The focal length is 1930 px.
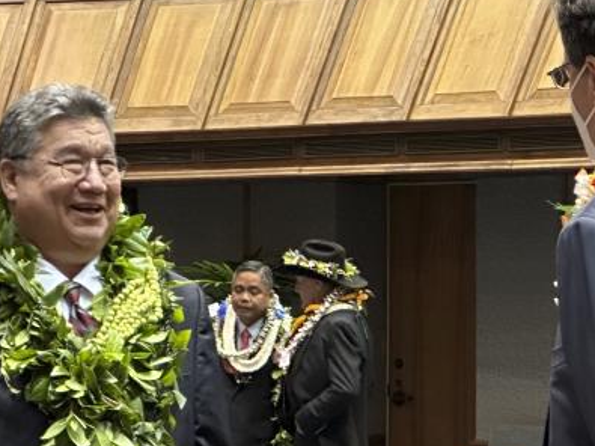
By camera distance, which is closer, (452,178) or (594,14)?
(594,14)

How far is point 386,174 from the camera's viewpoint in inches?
450

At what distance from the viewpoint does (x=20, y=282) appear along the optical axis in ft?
11.1

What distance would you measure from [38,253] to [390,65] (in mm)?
8242

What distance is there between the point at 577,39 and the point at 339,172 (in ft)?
30.2

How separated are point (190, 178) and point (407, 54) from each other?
1.59 metres

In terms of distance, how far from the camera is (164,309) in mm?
3533

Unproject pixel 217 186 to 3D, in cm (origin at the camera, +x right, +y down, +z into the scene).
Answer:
(-58, -27, 1401)

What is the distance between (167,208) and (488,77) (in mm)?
3761

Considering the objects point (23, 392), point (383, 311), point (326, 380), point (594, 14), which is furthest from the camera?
point (383, 311)

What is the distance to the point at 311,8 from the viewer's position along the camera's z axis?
12.0 m

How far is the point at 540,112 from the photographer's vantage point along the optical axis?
35.2 ft

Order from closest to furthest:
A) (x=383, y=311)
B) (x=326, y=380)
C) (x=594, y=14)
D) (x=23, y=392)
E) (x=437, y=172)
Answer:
(x=594, y=14) → (x=23, y=392) → (x=326, y=380) → (x=437, y=172) → (x=383, y=311)

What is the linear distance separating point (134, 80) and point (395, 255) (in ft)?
7.71

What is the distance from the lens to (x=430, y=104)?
37.1 feet

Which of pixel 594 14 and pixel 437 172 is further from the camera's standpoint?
pixel 437 172

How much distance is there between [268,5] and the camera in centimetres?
1218

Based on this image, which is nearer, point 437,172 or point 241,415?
point 241,415

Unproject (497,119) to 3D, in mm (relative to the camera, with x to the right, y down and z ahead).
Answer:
(1133, -584, 10923)

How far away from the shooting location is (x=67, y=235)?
3406 millimetres

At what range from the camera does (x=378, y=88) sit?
1157cm

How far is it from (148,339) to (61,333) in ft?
0.61

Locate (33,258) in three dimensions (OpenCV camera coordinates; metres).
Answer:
(-0.47, 0.06, 3.44)
